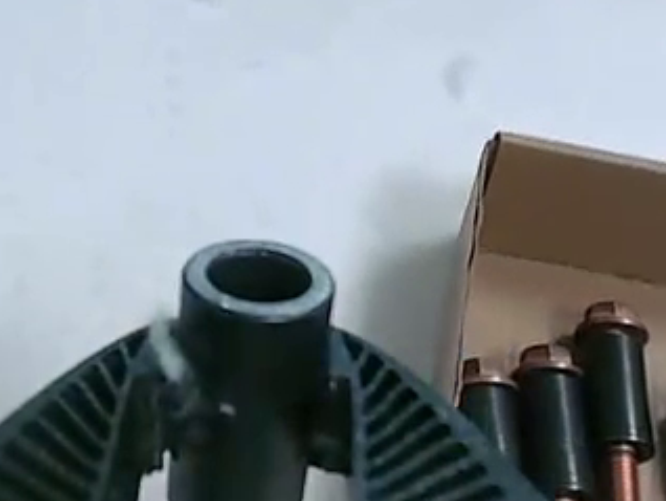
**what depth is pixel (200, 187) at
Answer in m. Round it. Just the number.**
0.35

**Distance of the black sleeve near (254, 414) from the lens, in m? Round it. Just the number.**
0.12

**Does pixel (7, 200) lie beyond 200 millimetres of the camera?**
yes

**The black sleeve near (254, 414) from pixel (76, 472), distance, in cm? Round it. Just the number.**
3

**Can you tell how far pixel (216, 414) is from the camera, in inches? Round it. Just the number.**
5

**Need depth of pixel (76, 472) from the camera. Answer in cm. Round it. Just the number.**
10

